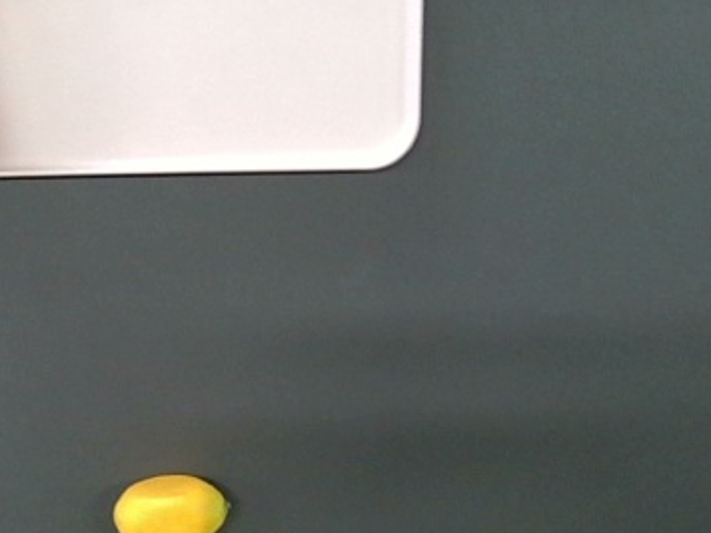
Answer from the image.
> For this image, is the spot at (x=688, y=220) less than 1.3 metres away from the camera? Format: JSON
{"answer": true}
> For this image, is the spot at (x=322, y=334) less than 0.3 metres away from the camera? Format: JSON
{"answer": false}
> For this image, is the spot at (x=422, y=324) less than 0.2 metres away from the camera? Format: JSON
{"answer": false}
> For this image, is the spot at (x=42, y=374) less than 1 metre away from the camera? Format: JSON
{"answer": true}
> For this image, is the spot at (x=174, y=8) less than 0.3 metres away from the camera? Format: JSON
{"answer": false}
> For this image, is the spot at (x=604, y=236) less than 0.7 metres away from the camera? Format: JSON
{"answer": true}
